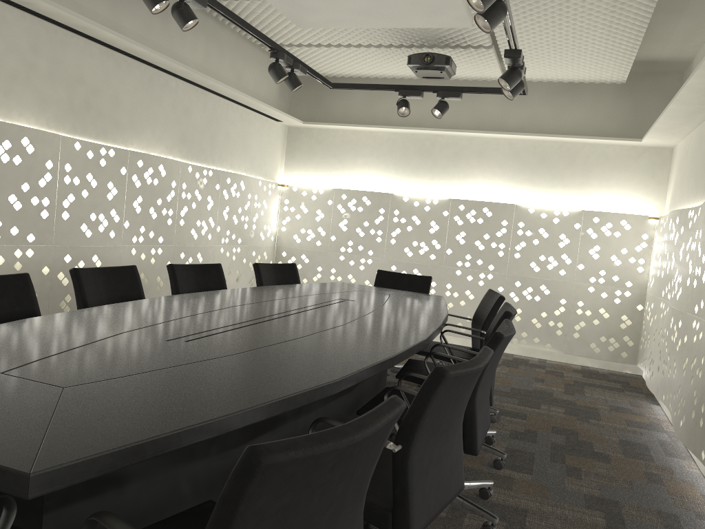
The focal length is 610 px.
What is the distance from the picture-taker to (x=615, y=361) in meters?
5.37

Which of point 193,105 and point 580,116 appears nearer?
point 193,105

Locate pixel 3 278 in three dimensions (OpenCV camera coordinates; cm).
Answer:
(-128, 5, 225)

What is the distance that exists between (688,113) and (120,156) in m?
3.76

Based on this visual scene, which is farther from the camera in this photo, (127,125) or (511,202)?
(511,202)

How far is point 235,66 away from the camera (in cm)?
538

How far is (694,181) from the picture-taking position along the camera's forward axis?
4251 mm

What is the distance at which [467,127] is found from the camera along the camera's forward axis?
19.3 feet

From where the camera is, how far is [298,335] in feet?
7.17

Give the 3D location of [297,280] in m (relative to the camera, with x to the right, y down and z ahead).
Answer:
(-0.39, 0.11, 4.25)

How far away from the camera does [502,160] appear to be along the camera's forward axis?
5790mm

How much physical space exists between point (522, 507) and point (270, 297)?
1.53 meters

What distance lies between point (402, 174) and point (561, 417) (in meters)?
3.04

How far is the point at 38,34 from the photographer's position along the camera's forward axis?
3.40 m

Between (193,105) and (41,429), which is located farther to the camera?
(193,105)

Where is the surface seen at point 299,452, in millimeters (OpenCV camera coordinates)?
(-76, 271, 882)

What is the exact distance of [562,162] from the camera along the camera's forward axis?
5617mm

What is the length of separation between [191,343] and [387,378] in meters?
2.65

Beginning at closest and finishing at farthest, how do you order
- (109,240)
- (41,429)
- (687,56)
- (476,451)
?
(41,429) → (476,451) → (109,240) → (687,56)

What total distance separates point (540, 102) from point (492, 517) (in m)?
4.40

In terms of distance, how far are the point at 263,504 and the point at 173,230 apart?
13.3ft

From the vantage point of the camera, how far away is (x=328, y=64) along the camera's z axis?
18.4 feet

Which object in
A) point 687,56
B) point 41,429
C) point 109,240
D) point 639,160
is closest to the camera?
point 41,429
